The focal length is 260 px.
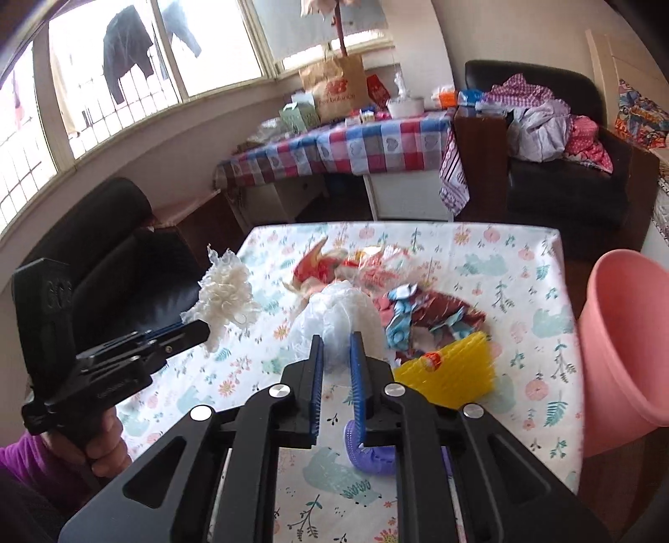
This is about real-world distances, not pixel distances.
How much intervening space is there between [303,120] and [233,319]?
1.319 m

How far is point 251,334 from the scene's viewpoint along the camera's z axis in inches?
11.99

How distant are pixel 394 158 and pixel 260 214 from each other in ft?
3.001

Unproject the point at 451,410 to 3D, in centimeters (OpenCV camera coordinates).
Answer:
(3.9, 4.6, 7.2)

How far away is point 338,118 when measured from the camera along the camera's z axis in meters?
1.193

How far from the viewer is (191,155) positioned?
1.198m

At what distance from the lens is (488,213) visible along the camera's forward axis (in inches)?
32.28

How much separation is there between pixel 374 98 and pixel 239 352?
1573 mm

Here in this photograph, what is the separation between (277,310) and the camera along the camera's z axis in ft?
1.060

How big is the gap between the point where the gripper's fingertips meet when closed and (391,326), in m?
0.087

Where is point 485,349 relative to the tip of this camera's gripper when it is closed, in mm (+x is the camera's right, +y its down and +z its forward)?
(114, 20, 39)

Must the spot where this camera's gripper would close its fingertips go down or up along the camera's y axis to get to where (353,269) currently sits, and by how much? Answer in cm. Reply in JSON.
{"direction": "up", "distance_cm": 4.3}

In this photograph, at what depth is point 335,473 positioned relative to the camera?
0.160 m

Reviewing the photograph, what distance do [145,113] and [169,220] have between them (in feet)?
3.091

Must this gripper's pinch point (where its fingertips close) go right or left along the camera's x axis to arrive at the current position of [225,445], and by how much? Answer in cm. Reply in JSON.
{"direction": "left", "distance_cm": 3.5}

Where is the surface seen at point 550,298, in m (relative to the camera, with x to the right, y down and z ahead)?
(0.231, 0.024, 0.206)

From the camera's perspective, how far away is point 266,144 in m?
1.250

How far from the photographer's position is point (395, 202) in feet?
3.617

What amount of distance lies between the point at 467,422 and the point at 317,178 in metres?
1.714

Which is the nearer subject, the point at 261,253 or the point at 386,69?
the point at 261,253

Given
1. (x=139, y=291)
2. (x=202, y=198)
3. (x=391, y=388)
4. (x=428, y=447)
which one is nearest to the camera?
(x=428, y=447)

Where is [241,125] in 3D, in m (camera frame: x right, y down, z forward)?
(-0.629, -0.997, 1.416)

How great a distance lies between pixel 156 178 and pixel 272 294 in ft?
4.052

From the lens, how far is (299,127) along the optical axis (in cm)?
124.1

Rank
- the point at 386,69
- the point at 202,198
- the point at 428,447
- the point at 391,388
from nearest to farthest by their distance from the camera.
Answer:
the point at 428,447, the point at 391,388, the point at 202,198, the point at 386,69

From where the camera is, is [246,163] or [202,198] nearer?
[202,198]
